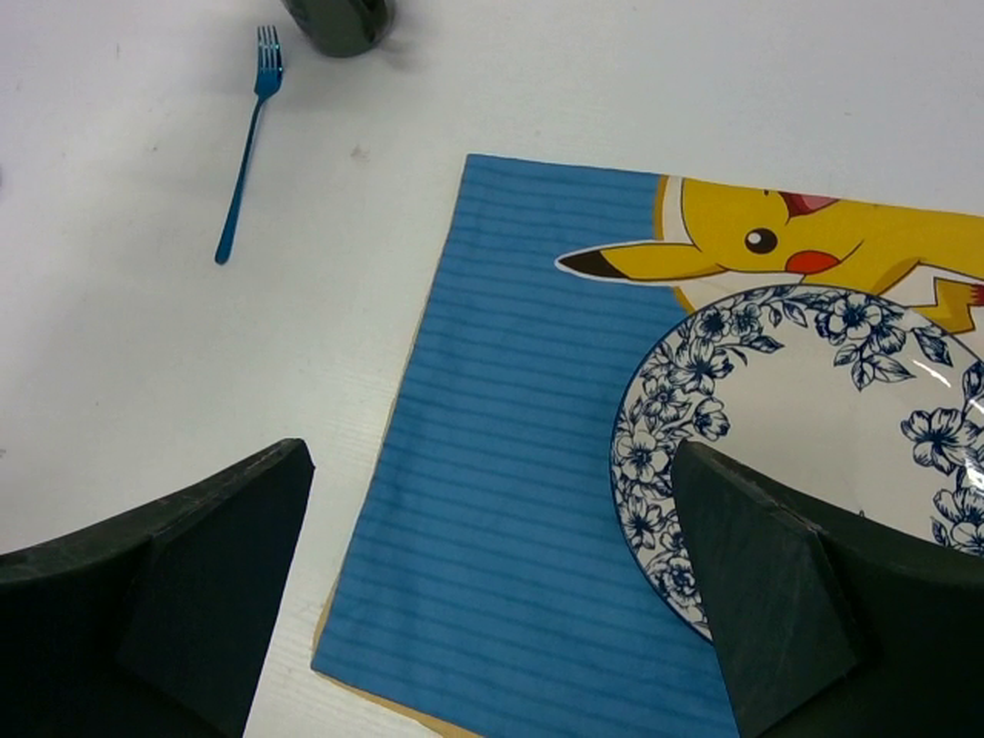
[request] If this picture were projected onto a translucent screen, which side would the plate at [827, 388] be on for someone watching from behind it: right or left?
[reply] left
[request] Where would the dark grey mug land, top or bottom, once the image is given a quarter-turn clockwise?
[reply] top
